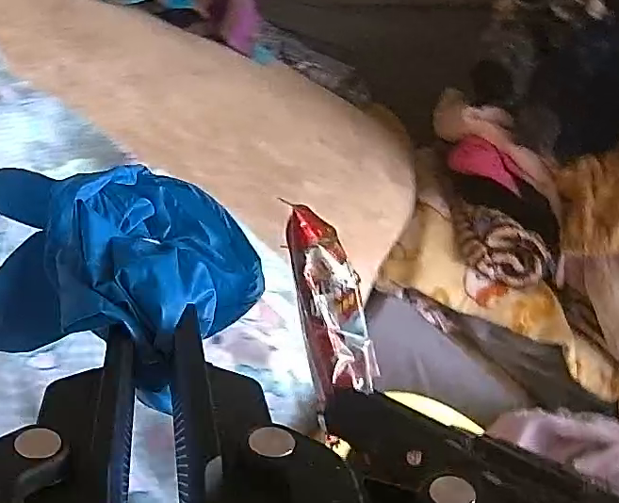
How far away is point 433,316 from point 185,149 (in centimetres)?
67.7

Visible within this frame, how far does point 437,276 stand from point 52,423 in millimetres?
1039

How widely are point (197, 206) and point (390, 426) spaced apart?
0.339 ft

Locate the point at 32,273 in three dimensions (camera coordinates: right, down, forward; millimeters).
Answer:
(-69, 6, 134)

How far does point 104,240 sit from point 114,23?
0.896 m

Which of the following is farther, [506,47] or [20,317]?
[506,47]

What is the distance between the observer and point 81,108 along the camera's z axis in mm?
569

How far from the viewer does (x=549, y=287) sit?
1.097 metres

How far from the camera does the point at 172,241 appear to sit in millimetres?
132

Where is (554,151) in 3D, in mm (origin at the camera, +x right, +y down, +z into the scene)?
(473, -171, 1020)

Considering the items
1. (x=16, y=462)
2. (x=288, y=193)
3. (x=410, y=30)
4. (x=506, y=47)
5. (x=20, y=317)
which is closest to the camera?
(x=16, y=462)

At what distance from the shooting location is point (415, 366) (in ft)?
3.599

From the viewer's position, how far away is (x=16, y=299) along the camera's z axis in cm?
13.6

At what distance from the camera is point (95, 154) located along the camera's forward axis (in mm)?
426

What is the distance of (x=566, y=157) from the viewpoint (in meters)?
1.020

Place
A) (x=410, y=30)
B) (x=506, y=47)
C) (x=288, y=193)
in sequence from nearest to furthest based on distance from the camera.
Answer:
(x=288, y=193) → (x=506, y=47) → (x=410, y=30)

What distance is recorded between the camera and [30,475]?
6.7cm

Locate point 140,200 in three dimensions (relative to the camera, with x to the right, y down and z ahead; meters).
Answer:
(-0.041, -0.012, 0.136)

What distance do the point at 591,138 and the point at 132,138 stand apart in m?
0.859

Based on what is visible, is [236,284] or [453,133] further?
[453,133]

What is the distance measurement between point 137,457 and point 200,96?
63.4 centimetres

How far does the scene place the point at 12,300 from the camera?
0.446ft
